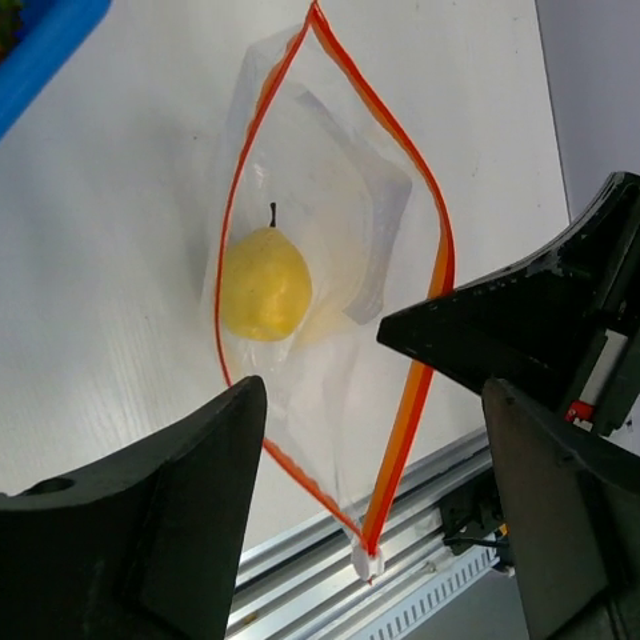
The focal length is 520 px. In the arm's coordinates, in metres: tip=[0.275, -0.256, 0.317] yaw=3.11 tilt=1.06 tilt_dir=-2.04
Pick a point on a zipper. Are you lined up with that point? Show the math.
Zipper: at (416, 400)
Going straight down, the gripper lands at: (136, 362)
Error right in the image ≈ 0.072 m
Error up in the image ≈ -0.012 m
Image right, in the arm's axes = (cos(yaw), sin(yaw)) = (cos(3.11), sin(3.11)) = (-1.000, 0.032)
Image up, in the arm's axes = (-sin(yaw), cos(yaw)) = (-0.032, -1.000)
Move = error right * image right + error up * image up = 0.072 * (-1.000, 0.032) + (-0.012) * (-0.032, -1.000) = (-0.072, 0.014) m
New position = tip + move = (0.275, -0.256) + (-0.072, 0.014) = (0.203, -0.242) m
Length of the move = sqrt((-0.072)^2 + 0.014^2) = 0.073 m
Lined up (within 0.02 m)? 0.073 >= 0.02, so no
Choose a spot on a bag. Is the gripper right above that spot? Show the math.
Bag: at (343, 175)
Going straight down, the gripper lands at: (136, 362)
Error right in the image ≈ 0.180 m
Error up in the image ≈ 0.181 m
Image right, in the arm's axes = (cos(yaw), sin(yaw)) = (cos(3.11), sin(3.11)) = (-1.000, 0.032)
Image up, in the arm's axes = (-sin(yaw), cos(yaw)) = (-0.032, -1.000)
Move = error right * image right + error up * image up = 0.180 * (-1.000, 0.032) + 0.181 * (-0.032, -1.000) = (-0.186, -0.175) m
New position = tip + move = (0.275, -0.256) + (-0.186, -0.175) = (0.089, -0.431) m
Length of the move = sqrt((-0.186)^2 + (-0.175)^2) = 0.255 m
Lined up (within 0.02 m)? 0.255 >= 0.02, so no
